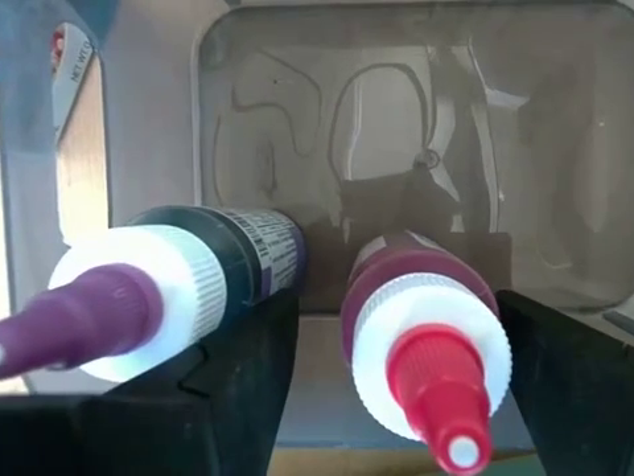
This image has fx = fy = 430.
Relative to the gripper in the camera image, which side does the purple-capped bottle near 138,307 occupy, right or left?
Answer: Left.
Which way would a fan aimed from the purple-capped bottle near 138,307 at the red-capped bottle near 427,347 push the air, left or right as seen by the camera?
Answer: Right.
